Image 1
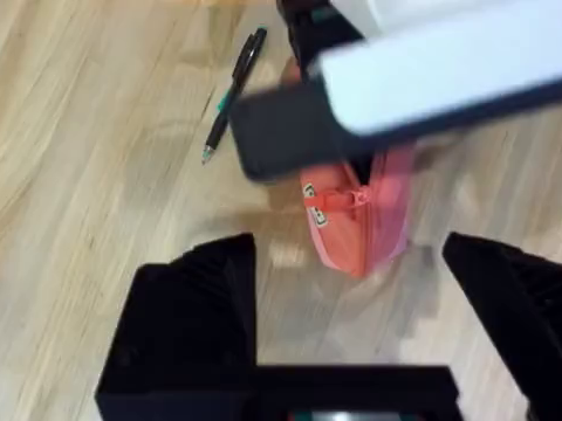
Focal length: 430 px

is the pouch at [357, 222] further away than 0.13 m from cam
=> yes
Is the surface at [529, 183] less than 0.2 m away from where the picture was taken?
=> no
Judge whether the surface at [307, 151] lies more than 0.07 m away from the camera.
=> yes
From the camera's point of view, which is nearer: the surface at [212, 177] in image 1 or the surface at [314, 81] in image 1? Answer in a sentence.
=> The surface at [314, 81] in image 1 is closer to the camera.
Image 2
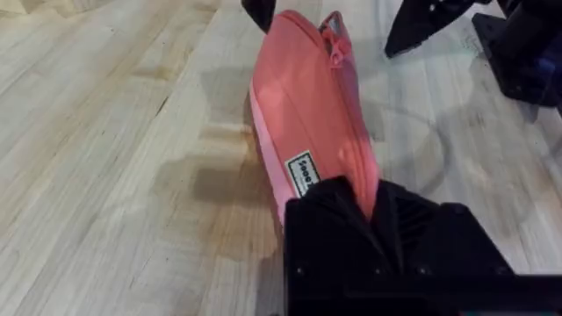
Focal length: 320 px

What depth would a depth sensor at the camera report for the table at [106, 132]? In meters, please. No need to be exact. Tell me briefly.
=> Estimated at 0.28 m.
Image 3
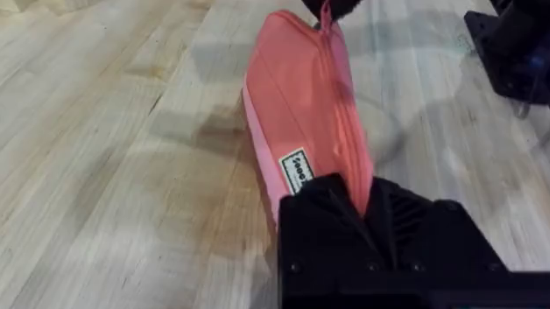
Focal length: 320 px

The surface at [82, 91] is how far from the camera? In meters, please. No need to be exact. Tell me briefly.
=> 0.30 m from the camera.
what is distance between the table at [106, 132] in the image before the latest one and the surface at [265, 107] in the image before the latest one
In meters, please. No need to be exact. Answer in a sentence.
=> The distance is about 0.14 m.
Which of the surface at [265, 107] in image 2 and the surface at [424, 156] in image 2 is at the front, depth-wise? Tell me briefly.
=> the surface at [265, 107] in image 2
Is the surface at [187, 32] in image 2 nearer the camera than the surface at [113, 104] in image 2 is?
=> no
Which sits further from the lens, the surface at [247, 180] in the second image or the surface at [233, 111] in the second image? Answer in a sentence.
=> The surface at [233, 111] in the second image is deeper.
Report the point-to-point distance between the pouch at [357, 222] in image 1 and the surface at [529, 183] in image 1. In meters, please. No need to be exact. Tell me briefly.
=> 0.19 m or so.
